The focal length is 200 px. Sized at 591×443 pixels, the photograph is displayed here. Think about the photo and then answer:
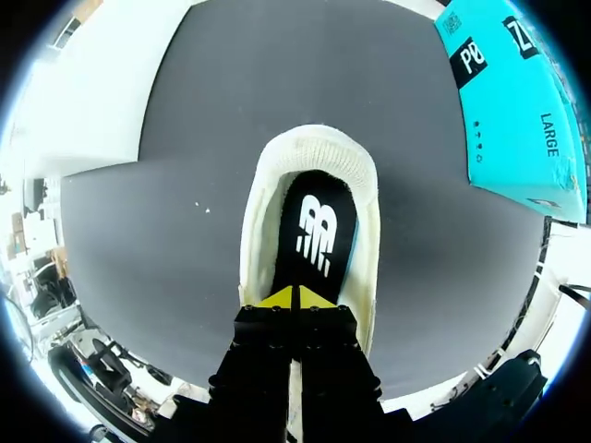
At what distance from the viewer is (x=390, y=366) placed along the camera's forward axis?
0.204 metres

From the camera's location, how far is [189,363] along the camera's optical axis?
8.70 inches

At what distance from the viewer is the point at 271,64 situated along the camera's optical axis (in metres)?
0.159

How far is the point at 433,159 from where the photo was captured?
6.50 inches

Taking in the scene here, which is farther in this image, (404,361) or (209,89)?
(404,361)

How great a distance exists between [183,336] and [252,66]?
359 mm

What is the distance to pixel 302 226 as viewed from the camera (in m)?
0.140

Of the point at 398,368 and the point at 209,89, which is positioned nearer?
the point at 209,89

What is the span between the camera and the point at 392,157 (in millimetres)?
168

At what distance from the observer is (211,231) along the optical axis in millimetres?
185

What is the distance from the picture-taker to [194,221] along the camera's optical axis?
7.28 inches

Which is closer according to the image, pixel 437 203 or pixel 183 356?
pixel 437 203

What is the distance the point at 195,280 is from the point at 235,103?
0.643ft

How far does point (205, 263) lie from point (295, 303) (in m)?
0.140

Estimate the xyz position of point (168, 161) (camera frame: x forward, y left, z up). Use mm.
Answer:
(177, 143, 62)

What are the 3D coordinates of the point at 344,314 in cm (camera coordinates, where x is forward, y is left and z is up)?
(8.1, -2.2, -4.5)

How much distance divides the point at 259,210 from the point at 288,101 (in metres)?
0.123

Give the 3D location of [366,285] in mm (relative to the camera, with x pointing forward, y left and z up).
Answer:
(107, -41, -41)

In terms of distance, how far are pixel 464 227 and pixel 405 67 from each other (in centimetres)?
20.3

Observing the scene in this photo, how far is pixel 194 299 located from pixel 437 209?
297 millimetres

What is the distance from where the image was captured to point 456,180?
16.6 centimetres
